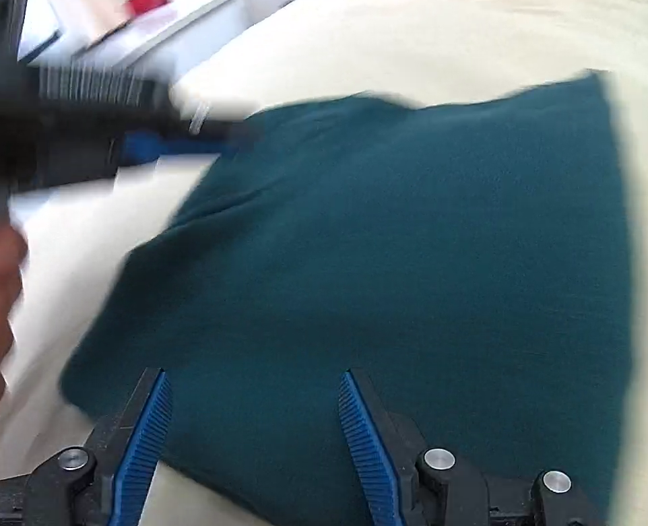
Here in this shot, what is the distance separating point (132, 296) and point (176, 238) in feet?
0.130

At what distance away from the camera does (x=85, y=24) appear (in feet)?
6.011

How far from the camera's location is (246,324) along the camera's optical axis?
0.177 m

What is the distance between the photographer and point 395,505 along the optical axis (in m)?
0.068

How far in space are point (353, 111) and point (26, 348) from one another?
26.2cm

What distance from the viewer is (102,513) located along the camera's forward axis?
57 mm

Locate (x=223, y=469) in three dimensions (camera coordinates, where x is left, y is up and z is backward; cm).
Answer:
(3.5, -7.6, -13.7)

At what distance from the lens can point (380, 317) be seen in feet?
0.523

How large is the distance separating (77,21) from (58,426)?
8.284 feet

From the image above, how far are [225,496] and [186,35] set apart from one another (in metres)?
1.651

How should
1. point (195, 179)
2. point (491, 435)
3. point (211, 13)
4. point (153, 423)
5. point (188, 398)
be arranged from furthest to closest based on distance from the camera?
1. point (211, 13)
2. point (195, 179)
3. point (188, 398)
4. point (491, 435)
5. point (153, 423)

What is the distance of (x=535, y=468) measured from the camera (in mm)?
108

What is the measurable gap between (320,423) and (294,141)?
0.180 m

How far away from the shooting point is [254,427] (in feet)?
0.474

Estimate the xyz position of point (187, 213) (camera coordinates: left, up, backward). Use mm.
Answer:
(81, 30, -241)

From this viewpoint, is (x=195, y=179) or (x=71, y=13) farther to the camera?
(x=71, y=13)

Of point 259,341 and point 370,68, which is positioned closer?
point 259,341

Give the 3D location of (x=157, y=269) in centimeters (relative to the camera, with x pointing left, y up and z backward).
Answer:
(8.9, -0.3, -21.3)

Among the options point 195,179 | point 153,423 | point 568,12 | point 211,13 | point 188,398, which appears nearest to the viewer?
point 153,423

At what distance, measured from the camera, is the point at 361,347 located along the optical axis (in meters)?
0.155

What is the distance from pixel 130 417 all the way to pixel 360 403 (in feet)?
0.187

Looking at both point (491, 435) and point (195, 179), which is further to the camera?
point (195, 179)

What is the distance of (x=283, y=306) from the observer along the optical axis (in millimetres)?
176
